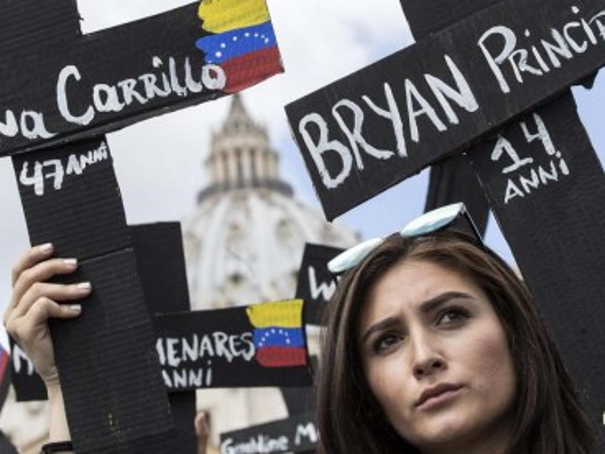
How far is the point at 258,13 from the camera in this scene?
7.55 ft

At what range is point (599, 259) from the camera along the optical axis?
83.7 inches

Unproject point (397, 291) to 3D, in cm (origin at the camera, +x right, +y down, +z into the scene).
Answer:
(15, 10, 219)

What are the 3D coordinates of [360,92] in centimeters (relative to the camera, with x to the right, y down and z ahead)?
(9, -22, 222)

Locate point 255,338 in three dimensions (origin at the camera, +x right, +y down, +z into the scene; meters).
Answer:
(-0.12, 0.29, 3.61)

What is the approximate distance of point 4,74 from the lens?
2392 millimetres

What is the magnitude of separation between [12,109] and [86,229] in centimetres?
25

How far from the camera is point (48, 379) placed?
235 centimetres

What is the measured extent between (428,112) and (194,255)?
77.2m

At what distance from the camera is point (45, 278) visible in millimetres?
2305

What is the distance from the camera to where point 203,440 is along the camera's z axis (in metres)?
2.89

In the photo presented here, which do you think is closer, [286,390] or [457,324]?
[457,324]

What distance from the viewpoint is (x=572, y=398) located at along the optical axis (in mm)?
2196

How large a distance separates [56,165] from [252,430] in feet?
11.7

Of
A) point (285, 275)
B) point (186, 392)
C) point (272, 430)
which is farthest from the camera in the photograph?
point (285, 275)

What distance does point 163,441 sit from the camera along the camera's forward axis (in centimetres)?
227

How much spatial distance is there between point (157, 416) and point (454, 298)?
533mm

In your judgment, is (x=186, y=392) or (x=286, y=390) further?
(x=286, y=390)

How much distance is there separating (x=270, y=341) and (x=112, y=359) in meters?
1.35

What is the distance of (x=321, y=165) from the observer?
2204 millimetres

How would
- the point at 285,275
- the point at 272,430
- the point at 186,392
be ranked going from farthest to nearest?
the point at 285,275 > the point at 272,430 > the point at 186,392

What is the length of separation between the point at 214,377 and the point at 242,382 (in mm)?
76

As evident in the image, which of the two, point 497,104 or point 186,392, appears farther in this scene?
point 186,392
